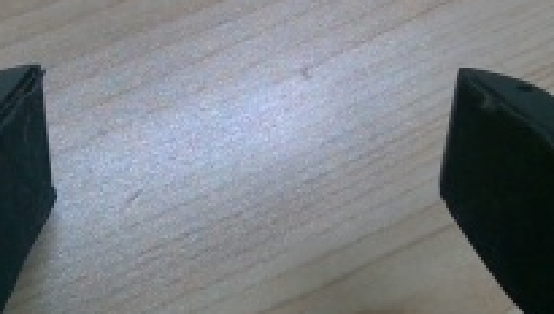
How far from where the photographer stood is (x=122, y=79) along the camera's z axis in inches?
4.66

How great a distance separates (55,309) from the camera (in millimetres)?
99

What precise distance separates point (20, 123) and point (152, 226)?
0.125 feet

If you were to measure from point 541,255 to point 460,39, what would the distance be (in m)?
0.085

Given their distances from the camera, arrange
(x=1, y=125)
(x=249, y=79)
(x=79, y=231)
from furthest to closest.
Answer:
(x=249, y=79) → (x=79, y=231) → (x=1, y=125)

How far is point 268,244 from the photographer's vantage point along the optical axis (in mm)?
117

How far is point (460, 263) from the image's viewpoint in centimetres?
13.0

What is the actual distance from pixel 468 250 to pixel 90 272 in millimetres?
79

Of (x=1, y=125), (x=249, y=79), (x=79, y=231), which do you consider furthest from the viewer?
(x=249, y=79)

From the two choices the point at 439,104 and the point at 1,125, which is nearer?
the point at 1,125

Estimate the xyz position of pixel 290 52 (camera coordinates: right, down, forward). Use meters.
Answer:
(0.003, -0.024, 0.136)

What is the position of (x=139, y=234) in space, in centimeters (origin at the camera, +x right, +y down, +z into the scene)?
(-2.6, 1.4, 10.8)

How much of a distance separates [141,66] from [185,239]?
0.124ft

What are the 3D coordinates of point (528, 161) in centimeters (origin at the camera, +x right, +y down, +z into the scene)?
(3.4, 0.0, 8.4)

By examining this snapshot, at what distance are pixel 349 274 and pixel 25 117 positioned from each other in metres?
0.070

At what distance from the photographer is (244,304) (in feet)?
0.364

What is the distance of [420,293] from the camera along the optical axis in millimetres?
125

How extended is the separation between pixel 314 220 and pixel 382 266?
0.054 ft

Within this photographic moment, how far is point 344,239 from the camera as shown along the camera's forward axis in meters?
0.123

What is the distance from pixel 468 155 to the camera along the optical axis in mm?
99

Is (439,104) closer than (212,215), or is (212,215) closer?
(212,215)

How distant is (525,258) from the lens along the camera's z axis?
88 mm

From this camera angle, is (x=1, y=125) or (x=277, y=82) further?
(x=277, y=82)
